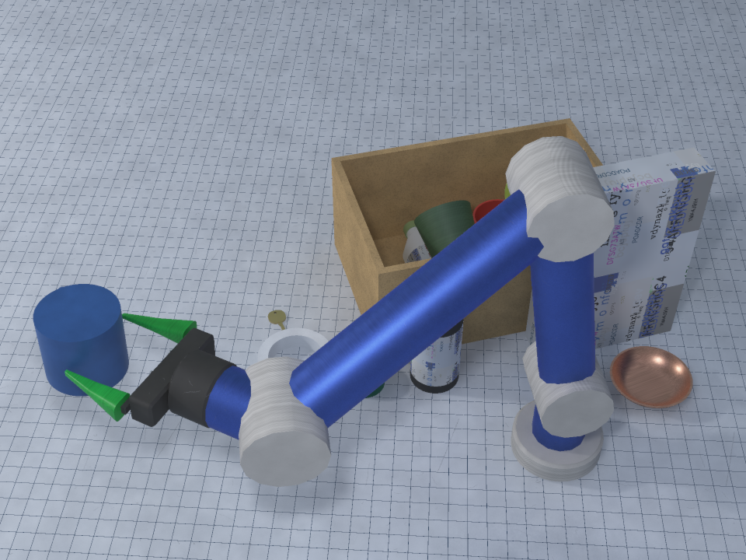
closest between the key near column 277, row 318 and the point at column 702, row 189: point at column 702, row 189
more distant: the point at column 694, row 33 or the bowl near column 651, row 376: point at column 694, row 33
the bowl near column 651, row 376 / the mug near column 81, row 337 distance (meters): 0.79
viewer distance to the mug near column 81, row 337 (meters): 1.07
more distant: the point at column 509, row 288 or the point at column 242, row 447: point at column 509, row 288
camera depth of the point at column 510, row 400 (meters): 1.42
